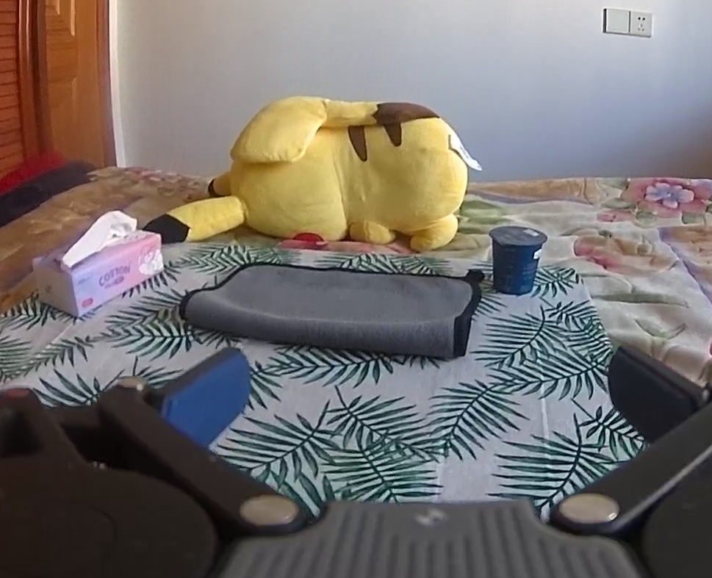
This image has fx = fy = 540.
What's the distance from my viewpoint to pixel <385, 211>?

Close to 81.3 centimeters.

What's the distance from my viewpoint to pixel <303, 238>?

Close to 82.5 centimeters.

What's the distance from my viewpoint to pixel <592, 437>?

Close to 37.4 centimeters.

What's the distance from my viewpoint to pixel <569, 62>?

Close to 154.3 centimeters.

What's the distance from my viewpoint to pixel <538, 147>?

Close to 168.4 centimeters.

